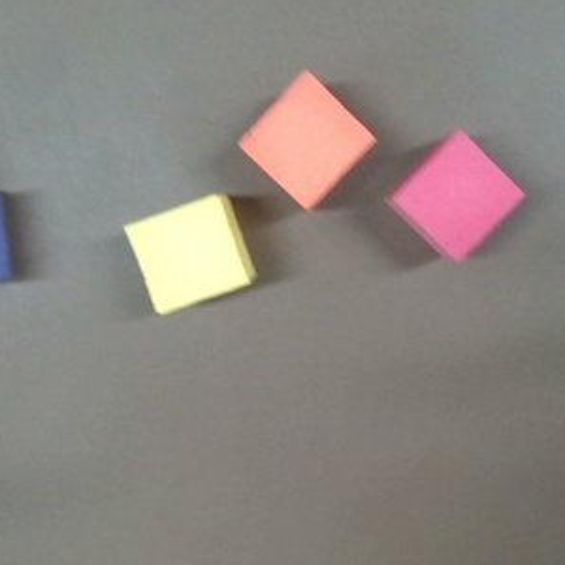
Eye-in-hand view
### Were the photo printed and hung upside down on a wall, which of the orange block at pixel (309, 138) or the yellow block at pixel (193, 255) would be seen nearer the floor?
the orange block

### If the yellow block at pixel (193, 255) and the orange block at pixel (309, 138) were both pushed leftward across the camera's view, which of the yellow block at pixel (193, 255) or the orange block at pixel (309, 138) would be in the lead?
the yellow block

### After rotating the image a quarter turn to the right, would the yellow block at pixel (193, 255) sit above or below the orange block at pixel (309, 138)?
above

